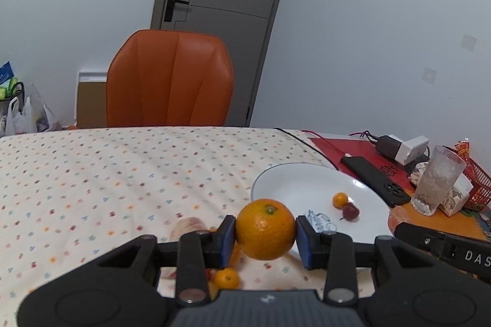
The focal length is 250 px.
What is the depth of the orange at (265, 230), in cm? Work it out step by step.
Actual size ≈ 3.6 cm
Edges: (265, 198), (265, 260)
Size in pixels = 260 - 198 = 62 px
Depth = focal length * actual size / size in pixels = 250 * 3.6 / 62 = 14.5 cm
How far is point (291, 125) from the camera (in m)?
1.596
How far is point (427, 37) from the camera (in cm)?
71.5
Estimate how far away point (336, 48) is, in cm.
118.1
